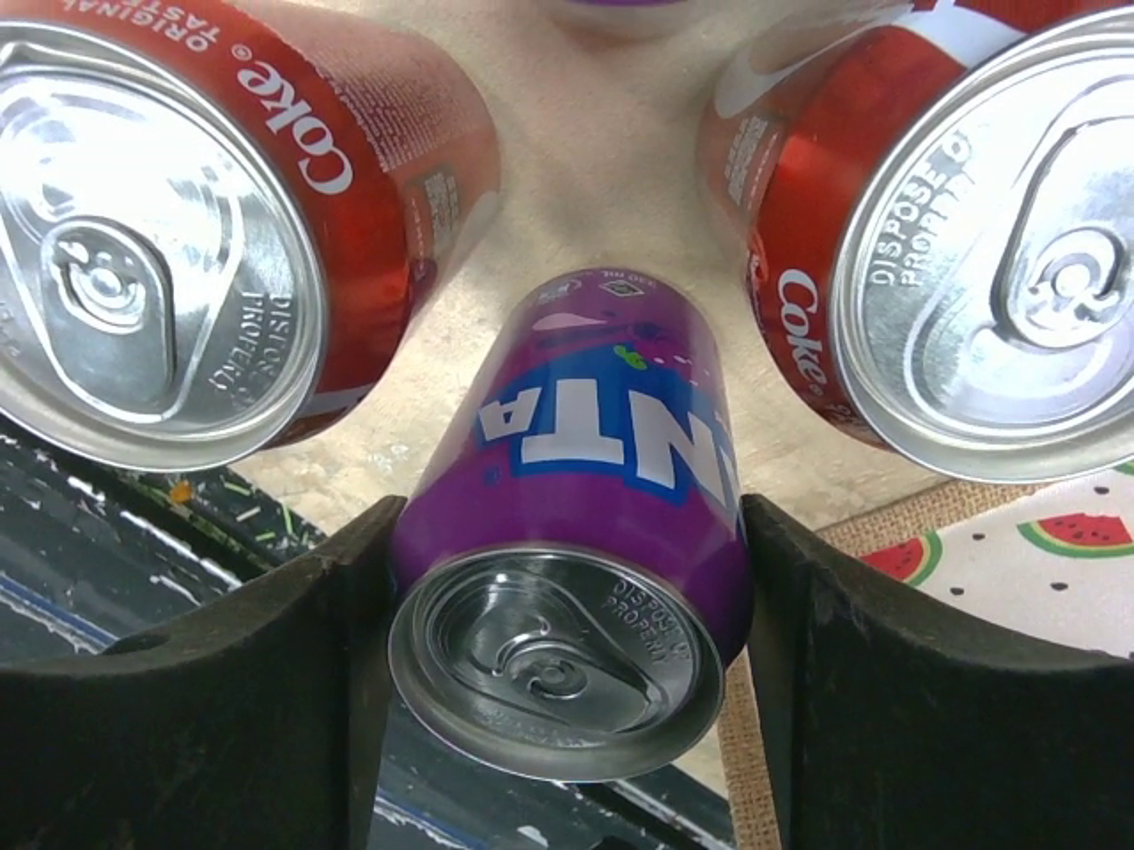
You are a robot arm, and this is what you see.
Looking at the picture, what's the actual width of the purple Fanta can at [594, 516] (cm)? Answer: Approximately 5.7 centimeters.
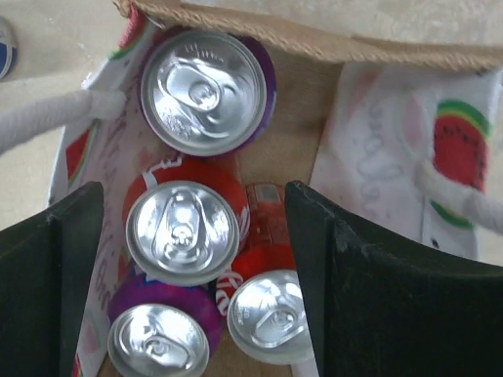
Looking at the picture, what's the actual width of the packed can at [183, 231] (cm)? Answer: Approximately 5.4 centimeters.
